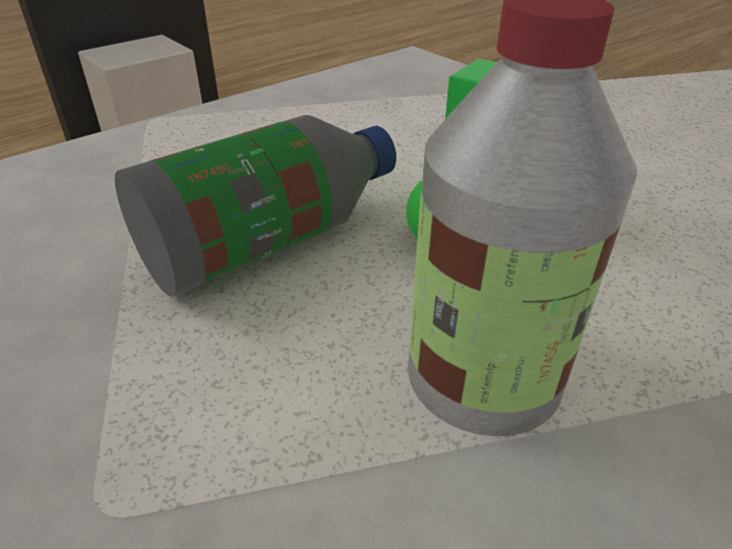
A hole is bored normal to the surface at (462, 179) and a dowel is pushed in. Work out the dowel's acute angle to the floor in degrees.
35°
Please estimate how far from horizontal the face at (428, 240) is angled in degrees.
90°
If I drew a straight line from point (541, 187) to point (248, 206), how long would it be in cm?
15.3 centimeters
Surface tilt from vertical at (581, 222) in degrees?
0°
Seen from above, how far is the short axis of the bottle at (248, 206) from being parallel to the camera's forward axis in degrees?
39°
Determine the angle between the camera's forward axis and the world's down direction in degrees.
51°
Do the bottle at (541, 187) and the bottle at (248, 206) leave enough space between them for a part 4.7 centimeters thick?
yes
